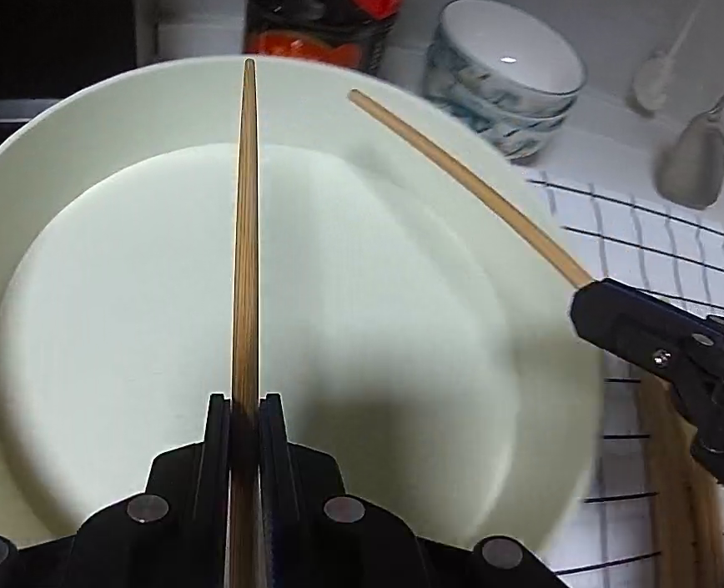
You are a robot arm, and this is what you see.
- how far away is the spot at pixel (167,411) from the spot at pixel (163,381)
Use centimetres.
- 1.4 cm
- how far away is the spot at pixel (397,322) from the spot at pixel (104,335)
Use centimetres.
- 14.1 cm
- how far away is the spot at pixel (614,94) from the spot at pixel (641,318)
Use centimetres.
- 41.8 cm
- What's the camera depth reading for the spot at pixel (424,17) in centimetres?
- 37.9 cm
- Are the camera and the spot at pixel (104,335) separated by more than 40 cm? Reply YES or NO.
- NO
